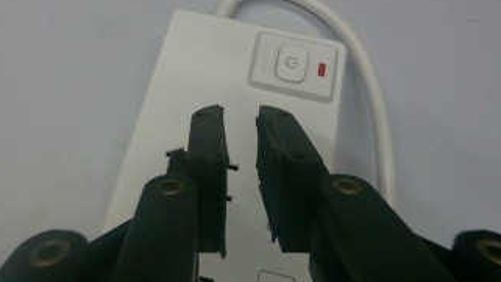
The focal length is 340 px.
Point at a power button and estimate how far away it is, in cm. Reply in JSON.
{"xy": [292, 56], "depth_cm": 15.1}
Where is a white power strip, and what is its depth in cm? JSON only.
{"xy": [234, 64], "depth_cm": 15.3}
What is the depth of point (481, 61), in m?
0.18
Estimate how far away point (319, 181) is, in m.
0.07
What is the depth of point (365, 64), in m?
0.17
